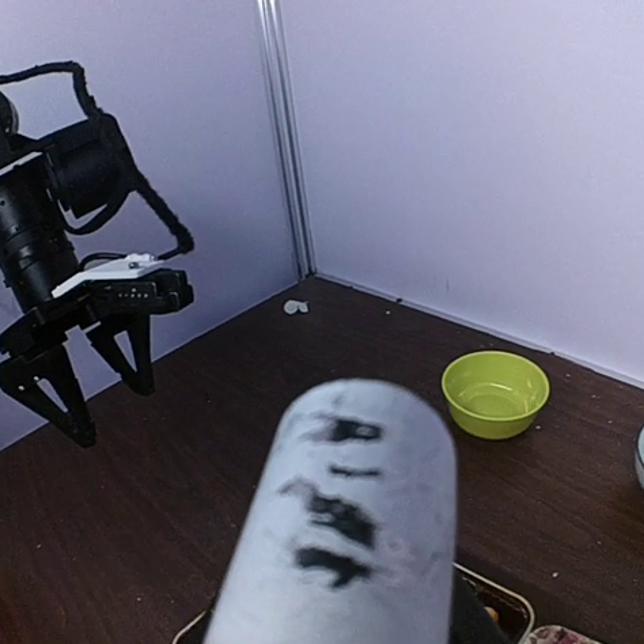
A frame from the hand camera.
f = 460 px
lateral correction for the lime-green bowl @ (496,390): right
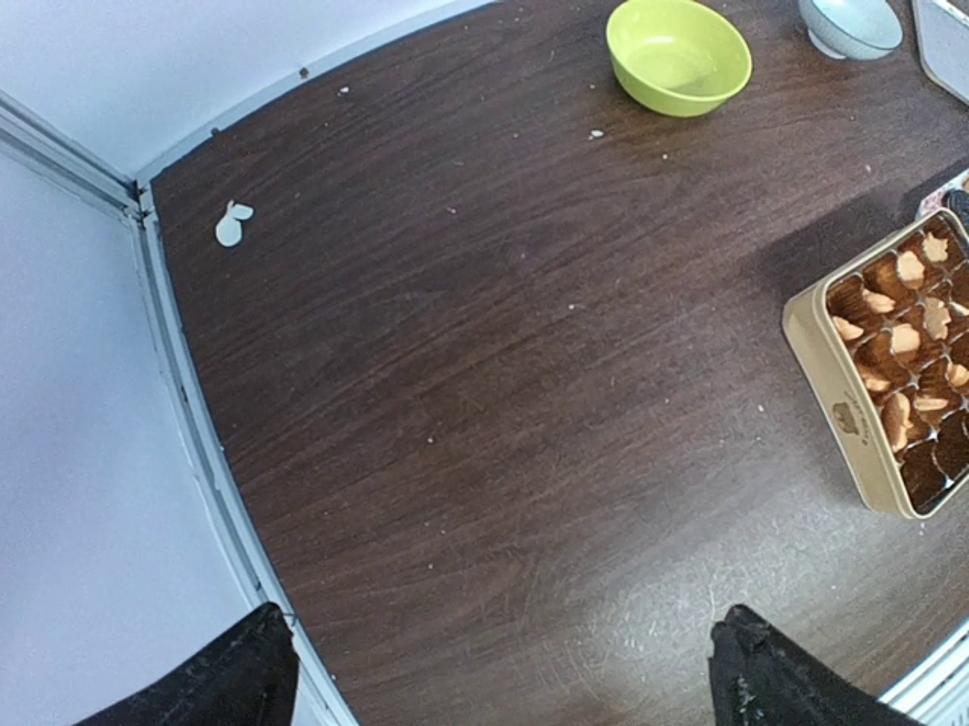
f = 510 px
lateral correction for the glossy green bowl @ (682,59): right
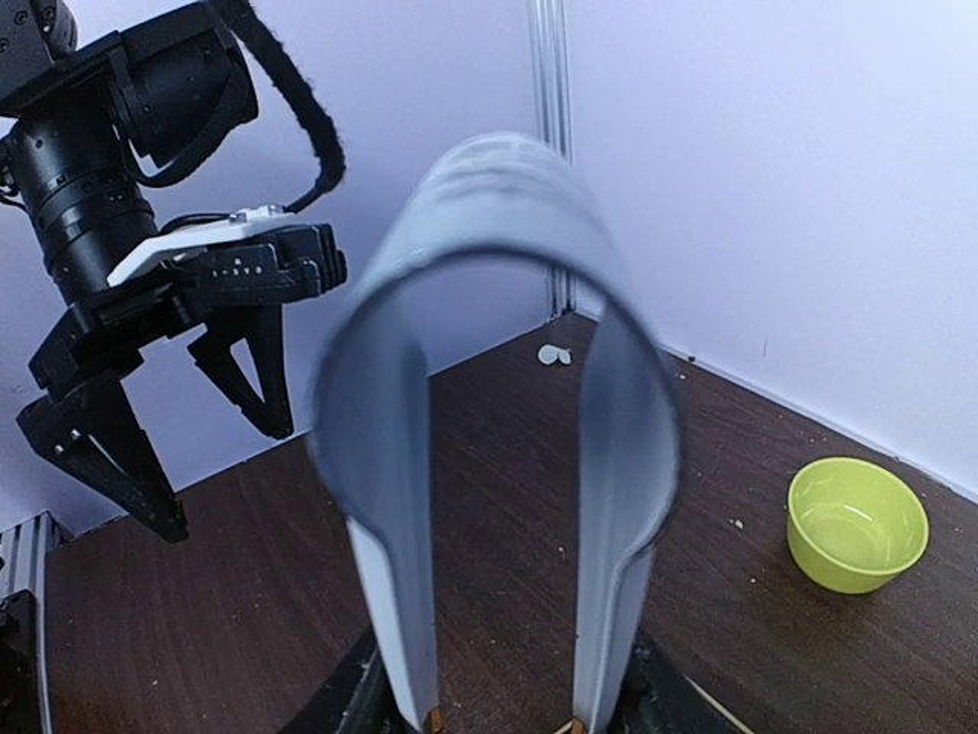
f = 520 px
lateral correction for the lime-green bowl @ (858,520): right
